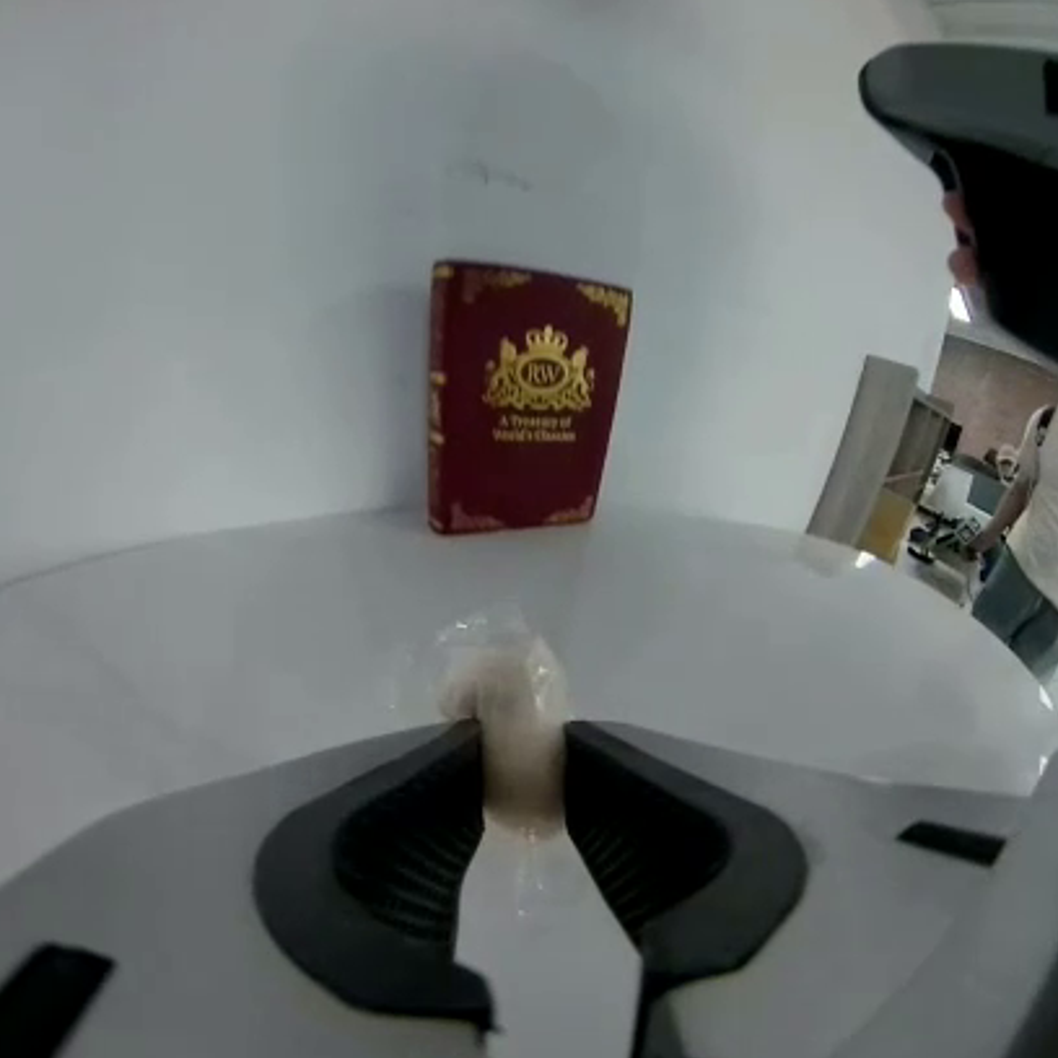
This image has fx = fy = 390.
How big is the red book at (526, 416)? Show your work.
Real span: about 21.3 cm
Edges: (523, 525), (532, 271)
Span in the image = sqrt((532 - 523)^2 + (525 - 271)^2) = 254 px
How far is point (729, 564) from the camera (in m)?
0.357
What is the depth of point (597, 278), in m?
0.354
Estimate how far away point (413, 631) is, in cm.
24.2
